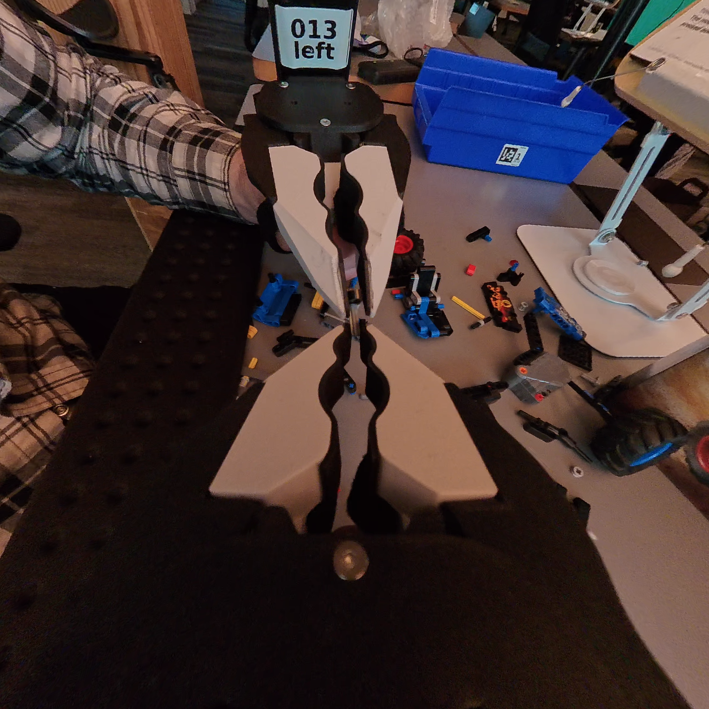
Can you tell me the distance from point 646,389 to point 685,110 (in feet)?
0.79

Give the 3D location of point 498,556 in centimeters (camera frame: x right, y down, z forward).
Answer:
(2.4, 3.4, 5.0)

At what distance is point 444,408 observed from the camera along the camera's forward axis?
0.280 ft

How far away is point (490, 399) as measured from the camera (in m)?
0.24

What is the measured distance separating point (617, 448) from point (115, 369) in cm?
35.7

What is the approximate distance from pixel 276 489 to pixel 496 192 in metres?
0.56

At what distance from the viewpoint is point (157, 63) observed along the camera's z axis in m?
0.45

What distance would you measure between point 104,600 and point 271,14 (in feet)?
0.78

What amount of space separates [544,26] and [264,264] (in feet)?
9.11

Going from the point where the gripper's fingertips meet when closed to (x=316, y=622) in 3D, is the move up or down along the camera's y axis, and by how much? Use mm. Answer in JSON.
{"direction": "down", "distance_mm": 53}

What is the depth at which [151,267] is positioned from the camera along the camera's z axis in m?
0.27

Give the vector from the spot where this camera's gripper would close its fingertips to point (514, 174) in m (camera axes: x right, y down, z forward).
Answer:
(0.278, -0.299, 0.367)

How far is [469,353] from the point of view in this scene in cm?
28.5

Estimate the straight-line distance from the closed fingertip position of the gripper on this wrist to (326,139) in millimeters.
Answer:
109

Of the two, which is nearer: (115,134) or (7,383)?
(7,383)

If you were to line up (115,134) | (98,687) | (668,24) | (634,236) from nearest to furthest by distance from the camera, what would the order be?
(98,687), (115,134), (668,24), (634,236)

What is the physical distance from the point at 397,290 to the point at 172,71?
62.4 centimetres

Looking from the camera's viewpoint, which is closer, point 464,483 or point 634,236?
point 464,483

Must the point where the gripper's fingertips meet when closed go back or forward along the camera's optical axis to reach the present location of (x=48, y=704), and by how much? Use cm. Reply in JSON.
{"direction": "back", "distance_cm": 11.4}

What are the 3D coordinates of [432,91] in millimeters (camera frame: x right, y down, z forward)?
(150, -503, 568)

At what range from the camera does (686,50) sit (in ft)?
0.89

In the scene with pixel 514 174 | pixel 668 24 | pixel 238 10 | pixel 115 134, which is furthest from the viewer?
pixel 238 10

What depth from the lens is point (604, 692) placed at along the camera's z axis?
37 mm

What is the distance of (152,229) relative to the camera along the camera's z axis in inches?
29.64

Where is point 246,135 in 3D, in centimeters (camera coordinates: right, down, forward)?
(-5.8, -11.7, 15.9)

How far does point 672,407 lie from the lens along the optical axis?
22.2 cm

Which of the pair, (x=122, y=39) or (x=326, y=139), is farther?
(x=122, y=39)
